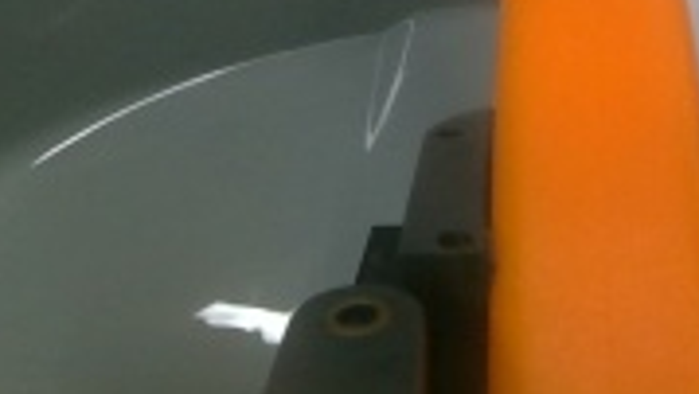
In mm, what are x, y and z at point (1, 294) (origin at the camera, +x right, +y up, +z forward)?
(-61, -17, 168)

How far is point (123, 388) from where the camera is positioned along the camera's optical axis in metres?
0.147

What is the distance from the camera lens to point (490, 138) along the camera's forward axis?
3.91 inches

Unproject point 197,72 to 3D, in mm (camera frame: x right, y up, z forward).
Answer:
(-32, 27, 190)

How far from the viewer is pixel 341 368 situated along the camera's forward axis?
0.066m

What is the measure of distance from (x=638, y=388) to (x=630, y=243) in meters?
0.014

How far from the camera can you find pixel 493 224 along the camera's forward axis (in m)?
0.083

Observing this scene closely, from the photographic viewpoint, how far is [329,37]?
0.619 ft

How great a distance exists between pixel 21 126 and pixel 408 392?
0.146m

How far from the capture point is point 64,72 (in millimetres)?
187

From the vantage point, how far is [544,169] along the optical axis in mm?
83

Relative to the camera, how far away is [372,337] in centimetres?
6.9

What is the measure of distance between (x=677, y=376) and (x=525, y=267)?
1.7cm

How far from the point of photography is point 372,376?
0.064m

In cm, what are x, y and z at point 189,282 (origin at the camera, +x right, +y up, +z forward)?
(-2.8, -1.5, 16.2)

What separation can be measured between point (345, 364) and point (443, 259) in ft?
0.048
